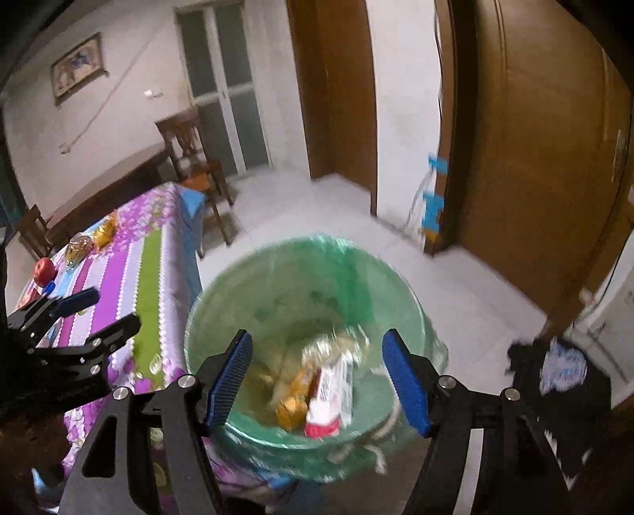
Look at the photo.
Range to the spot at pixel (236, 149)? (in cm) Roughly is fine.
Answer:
228 cm
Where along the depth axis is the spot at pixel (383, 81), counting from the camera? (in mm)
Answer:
953 mm
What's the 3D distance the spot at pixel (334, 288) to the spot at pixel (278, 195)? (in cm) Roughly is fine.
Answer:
187 cm
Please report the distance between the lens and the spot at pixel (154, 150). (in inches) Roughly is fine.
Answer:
52 in
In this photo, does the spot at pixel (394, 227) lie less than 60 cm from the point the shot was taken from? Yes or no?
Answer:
No
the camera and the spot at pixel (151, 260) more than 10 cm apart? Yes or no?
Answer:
Yes
